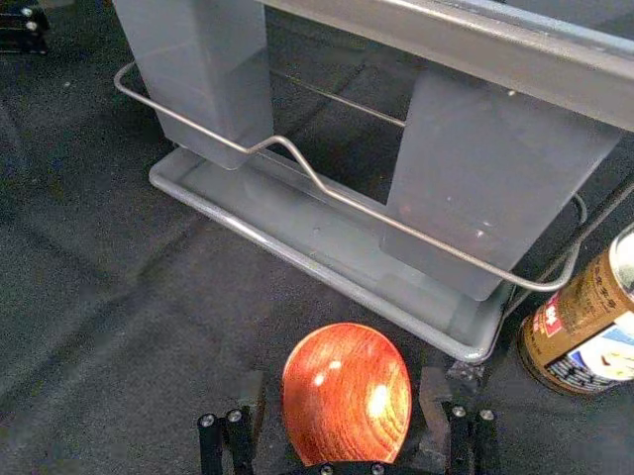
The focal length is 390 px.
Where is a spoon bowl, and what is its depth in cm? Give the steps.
Location: (346, 392)
Edge pixels: (281, 396), (411, 391)
Size in the image = sqrt((411 - 281)^2 + (396 - 391)^2) = 130 px
Real size ≈ 6.0 cm
Distance = focal length * real size / size in the image = 390 * 6.0 / 130 = 18.0 cm
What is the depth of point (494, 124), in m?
0.12
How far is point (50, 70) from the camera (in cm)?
34.0
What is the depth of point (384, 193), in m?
0.29
